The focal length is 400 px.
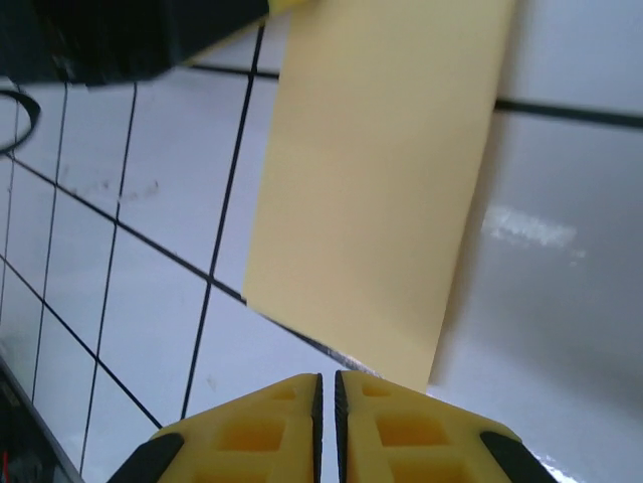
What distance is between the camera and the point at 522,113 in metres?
0.114

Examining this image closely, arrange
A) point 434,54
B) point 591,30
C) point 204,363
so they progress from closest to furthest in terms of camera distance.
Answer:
point 591,30 < point 434,54 < point 204,363

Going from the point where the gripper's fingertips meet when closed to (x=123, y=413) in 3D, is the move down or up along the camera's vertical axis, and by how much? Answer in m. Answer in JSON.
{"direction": "down", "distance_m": 0.075}

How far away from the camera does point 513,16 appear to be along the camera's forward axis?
0.378 ft

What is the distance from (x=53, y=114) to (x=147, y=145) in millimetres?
141

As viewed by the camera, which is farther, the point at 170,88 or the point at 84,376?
the point at 84,376

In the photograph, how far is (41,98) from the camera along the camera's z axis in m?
0.323

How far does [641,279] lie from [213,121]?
7.07 inches

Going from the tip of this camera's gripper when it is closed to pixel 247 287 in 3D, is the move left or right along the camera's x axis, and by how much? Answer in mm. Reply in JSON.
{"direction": "left", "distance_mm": 36}

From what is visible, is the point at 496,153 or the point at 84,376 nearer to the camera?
the point at 496,153

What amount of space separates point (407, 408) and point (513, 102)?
0.094m

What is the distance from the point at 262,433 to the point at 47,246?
0.336 metres

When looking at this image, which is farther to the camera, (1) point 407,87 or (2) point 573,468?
(1) point 407,87

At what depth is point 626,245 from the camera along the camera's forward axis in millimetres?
101

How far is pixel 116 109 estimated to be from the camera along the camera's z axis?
9.93 inches

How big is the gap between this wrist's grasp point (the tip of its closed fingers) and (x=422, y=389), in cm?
5.5

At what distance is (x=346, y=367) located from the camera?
0.153m

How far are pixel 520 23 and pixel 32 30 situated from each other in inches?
5.11

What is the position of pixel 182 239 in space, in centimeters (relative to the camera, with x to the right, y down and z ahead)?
(-7.5, -0.3, 21.3)

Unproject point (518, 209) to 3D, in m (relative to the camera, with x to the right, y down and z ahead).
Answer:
(0.058, -0.011, 0.116)

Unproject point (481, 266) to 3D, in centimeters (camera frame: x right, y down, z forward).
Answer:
(5.0, 0.6, 12.2)

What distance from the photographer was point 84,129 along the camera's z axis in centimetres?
27.9

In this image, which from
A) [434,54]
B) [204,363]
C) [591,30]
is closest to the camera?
[591,30]

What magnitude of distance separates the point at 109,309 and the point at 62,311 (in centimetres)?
7.5

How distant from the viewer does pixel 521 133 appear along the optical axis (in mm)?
115

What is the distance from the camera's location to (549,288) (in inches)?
4.40

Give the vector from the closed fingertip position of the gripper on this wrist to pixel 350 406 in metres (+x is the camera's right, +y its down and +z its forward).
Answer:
(0.003, -0.006, -0.022)
